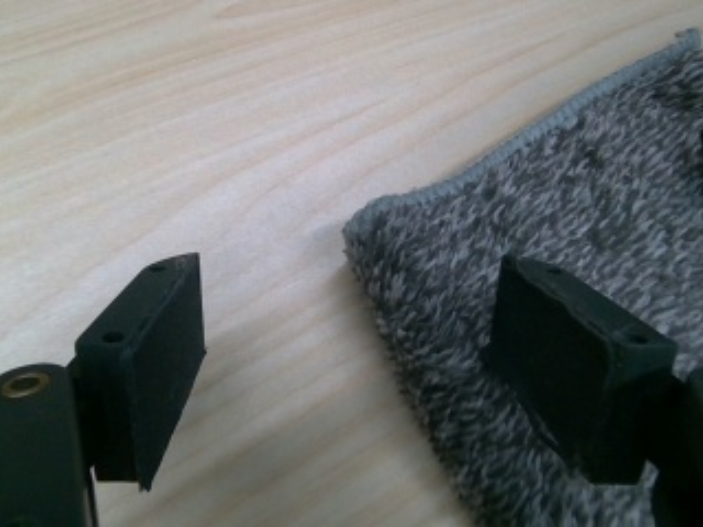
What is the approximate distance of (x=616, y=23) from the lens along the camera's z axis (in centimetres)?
19.2

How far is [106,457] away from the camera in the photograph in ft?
0.215

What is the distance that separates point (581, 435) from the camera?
0.245 feet

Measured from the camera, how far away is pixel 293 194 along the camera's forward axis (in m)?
0.136

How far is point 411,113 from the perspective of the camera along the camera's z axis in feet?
0.512

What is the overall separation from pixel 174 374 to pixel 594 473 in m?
0.067

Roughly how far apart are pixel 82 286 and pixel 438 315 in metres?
0.087

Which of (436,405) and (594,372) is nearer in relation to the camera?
(594,372)

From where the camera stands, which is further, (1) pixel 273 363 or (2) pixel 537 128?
(2) pixel 537 128

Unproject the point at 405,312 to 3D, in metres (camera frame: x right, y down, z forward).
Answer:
(0.012, 0.011, 0.111)

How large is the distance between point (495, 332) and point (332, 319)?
0.140 ft

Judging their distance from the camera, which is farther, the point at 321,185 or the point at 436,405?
the point at 321,185

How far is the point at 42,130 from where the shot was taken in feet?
0.425

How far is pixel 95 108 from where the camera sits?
0.135 metres

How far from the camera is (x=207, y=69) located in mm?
149

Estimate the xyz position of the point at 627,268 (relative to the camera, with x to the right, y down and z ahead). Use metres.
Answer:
(0.066, 0.001, 0.120)

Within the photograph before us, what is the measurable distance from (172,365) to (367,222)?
0.056 m
